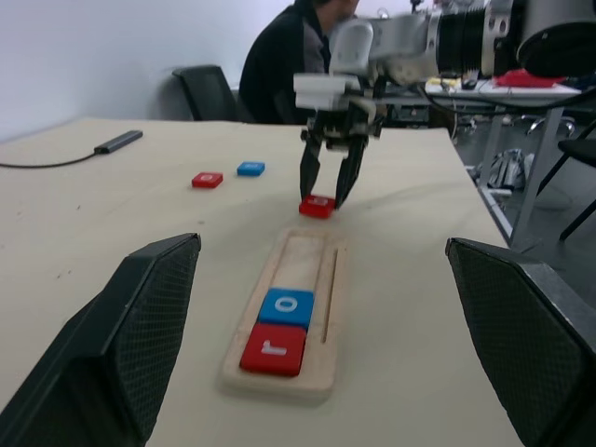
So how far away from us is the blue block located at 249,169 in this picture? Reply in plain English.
0.511 m from the camera.
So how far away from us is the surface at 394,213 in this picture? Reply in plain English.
0.405 m from the camera.
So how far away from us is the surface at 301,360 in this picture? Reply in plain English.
0.215 m from the camera.
